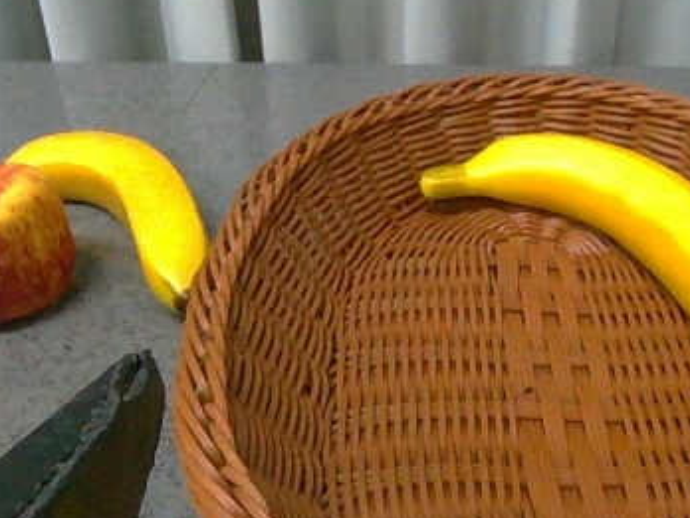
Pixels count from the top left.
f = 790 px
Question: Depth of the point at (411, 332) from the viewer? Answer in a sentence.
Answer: The point at (411, 332) sits 13.0 in from the camera.

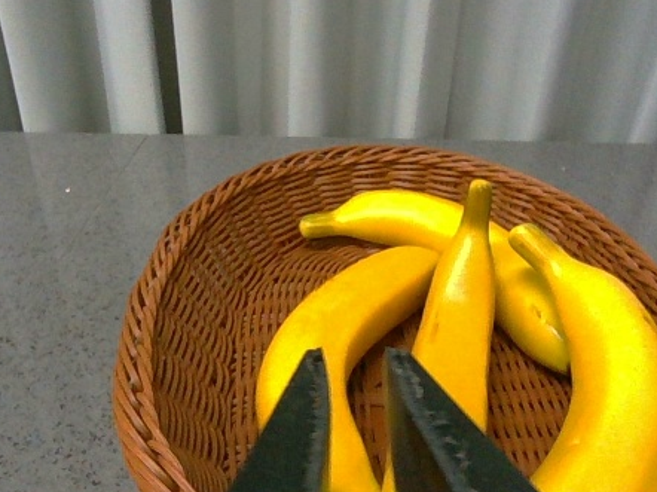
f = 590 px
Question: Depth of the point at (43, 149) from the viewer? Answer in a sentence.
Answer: The point at (43, 149) sits 22.5 in from the camera.

